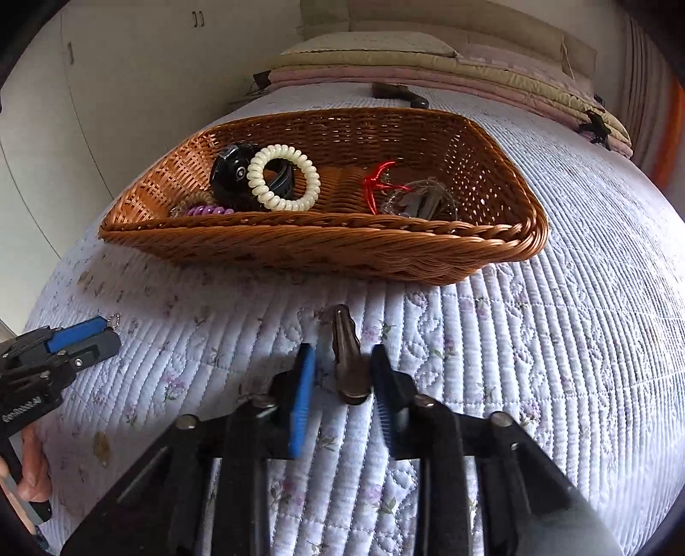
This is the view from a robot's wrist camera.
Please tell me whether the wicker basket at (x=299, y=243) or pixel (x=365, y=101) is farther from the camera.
Pixel (x=365, y=101).
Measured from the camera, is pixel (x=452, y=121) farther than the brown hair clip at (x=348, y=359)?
Yes.
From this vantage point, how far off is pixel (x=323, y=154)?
23.2cm.
